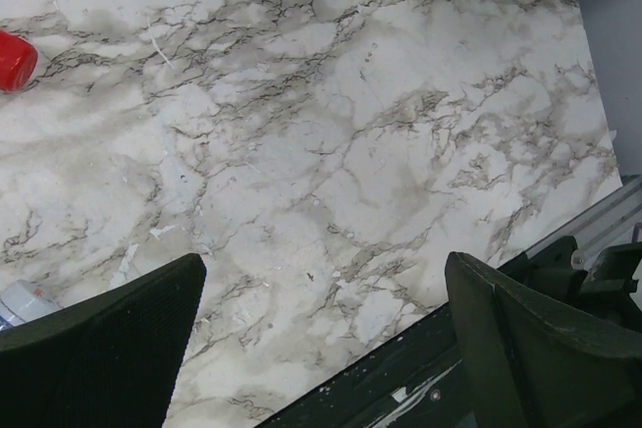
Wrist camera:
(1) In image coordinates, must the red cap @ (6, 61) move up or down to reach the pale cap @ (17, 302)?
Solution: down
(2) Holding the pale cap @ (17, 302) in place, does the gripper have to shift left to align with it horizontally? Write 1 for yes and 0 for no.
Solution: 1
(3) For the gripper to line itself up with the red cap @ (6, 61), does it need to move left or right?
Solution: left
